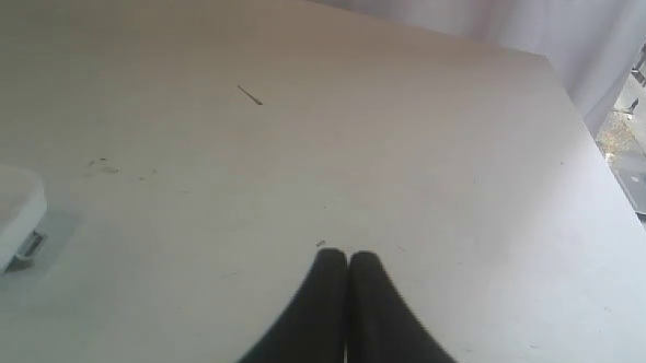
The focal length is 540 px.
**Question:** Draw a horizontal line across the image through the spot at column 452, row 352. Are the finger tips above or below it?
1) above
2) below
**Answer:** 1) above

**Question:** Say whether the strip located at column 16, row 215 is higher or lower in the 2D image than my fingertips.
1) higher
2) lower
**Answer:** 1) higher

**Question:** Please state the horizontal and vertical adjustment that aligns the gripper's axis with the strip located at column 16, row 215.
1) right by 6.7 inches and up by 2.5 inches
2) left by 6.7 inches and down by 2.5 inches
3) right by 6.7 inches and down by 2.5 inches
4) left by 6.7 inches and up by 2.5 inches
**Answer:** 2) left by 6.7 inches and down by 2.5 inches

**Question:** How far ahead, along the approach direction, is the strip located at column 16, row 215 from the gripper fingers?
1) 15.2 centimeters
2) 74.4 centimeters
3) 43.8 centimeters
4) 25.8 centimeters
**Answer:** 1) 15.2 centimeters

